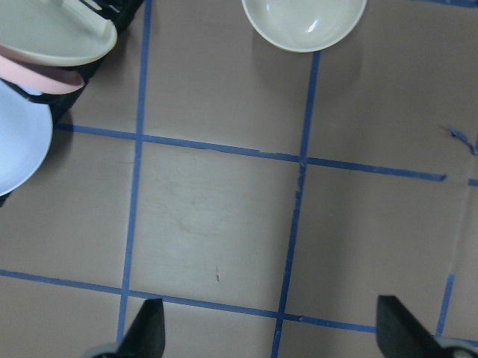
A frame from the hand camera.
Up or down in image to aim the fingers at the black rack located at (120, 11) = up
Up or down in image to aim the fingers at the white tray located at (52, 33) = up
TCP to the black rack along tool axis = 13 in
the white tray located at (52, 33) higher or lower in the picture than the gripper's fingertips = higher
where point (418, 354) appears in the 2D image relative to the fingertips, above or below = below
